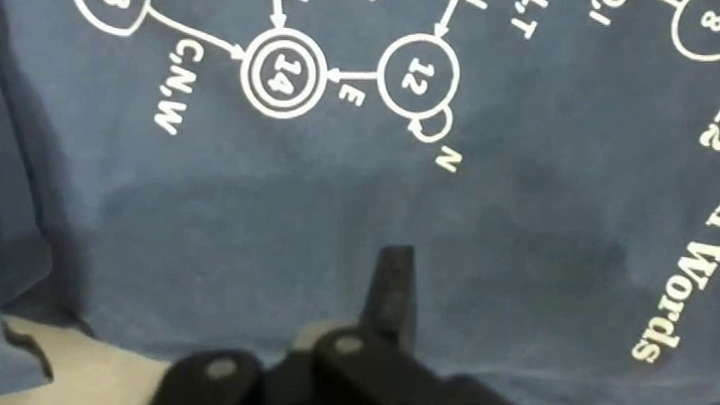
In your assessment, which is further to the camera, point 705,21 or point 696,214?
point 696,214

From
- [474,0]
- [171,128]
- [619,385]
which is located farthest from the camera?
[619,385]

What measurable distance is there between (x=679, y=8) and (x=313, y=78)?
122 millimetres

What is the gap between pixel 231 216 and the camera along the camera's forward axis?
0.864ft

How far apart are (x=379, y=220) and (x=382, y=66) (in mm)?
56

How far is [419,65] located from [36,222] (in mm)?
141

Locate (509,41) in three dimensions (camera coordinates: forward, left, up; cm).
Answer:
(23.0, -4.8, 5.2)

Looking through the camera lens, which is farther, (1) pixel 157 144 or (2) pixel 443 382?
(1) pixel 157 144

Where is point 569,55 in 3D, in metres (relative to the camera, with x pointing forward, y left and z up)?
(0.232, -0.069, 0.049)

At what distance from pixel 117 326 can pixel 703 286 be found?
0.22 meters

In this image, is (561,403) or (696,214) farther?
(561,403)

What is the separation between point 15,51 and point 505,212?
17.0 centimetres

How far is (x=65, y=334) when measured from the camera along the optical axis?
324 millimetres

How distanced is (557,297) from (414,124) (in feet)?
0.31

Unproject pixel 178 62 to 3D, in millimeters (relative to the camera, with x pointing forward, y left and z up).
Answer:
(242, 57, 45)

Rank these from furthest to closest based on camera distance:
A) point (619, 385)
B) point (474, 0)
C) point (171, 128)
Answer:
point (619, 385), point (171, 128), point (474, 0)

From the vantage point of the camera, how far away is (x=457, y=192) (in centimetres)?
25.6

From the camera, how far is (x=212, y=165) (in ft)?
0.84

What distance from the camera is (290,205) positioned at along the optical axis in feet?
0.85

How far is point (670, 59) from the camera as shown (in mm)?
233

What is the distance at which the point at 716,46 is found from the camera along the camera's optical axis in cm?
23.0

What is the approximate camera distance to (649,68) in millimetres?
235

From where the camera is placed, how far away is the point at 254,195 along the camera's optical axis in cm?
25.9
